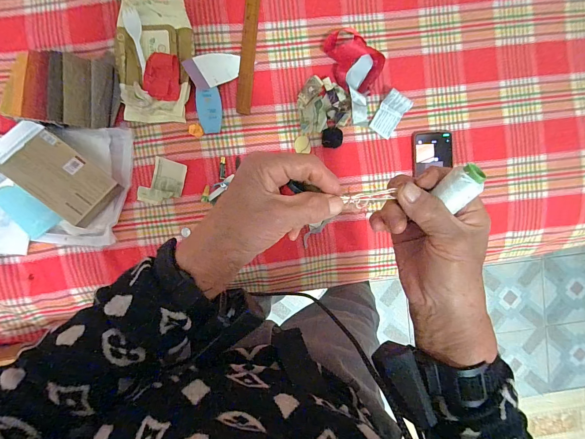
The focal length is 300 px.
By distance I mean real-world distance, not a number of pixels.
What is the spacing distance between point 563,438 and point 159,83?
2159 millimetres

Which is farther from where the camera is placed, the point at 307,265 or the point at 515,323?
the point at 515,323

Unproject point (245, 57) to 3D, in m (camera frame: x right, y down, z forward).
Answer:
(-0.089, -0.309, 0.569)

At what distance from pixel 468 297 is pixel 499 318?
4.500 feet

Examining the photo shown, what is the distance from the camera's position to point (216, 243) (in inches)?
8.93

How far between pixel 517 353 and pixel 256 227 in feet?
5.281

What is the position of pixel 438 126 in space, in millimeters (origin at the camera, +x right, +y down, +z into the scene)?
(292, -185, 597)

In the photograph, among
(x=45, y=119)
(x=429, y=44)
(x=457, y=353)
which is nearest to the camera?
(x=457, y=353)

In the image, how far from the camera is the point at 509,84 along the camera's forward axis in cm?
59.5

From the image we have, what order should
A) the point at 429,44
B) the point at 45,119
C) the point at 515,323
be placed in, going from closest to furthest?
the point at 45,119 → the point at 429,44 → the point at 515,323

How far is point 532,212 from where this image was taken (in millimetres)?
622

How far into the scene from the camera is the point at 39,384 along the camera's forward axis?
0.217 m

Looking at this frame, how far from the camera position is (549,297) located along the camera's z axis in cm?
133.3

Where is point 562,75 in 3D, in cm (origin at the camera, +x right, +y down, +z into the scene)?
(54.3, -28.9, 60.1)

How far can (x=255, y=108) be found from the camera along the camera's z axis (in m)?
0.574

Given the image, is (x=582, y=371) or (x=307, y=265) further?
(x=582, y=371)

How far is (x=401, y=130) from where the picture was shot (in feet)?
1.941

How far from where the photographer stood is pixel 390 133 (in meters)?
0.589

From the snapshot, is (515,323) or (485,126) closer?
(485,126)

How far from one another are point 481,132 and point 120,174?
0.714 m

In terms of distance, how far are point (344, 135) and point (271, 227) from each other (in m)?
0.418

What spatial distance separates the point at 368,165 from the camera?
1.917ft

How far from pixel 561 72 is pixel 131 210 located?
2.938ft
